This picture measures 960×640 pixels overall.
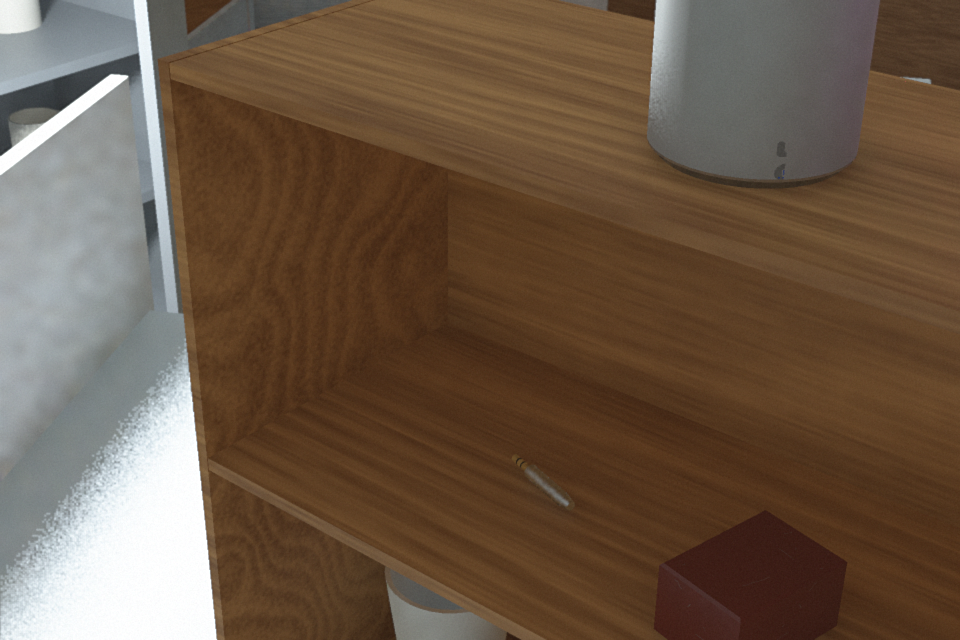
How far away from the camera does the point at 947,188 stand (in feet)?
1.574

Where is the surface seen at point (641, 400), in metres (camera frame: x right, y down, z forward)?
(0.084, 0.042, 0.733)

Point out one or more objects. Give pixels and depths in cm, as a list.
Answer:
- plug [545,484]: 65.5 cm

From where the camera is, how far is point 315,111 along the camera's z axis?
1.779 feet

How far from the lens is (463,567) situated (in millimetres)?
611

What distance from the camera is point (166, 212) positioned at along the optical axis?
5.841 feet

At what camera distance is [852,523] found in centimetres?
64.1

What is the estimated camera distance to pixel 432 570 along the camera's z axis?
60.9 centimetres

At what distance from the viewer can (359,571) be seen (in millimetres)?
813

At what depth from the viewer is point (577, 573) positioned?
0.608 meters

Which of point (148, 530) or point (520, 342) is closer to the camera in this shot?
point (520, 342)

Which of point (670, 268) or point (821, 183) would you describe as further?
point (670, 268)

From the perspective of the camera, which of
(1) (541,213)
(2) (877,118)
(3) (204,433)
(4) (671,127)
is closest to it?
(4) (671,127)

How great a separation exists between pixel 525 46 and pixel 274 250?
157mm

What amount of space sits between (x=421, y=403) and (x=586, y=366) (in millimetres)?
91

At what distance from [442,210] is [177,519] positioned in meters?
0.644

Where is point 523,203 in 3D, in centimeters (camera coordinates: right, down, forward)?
(2.3, -6.1, 73.5)

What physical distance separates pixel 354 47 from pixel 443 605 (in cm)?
35.8
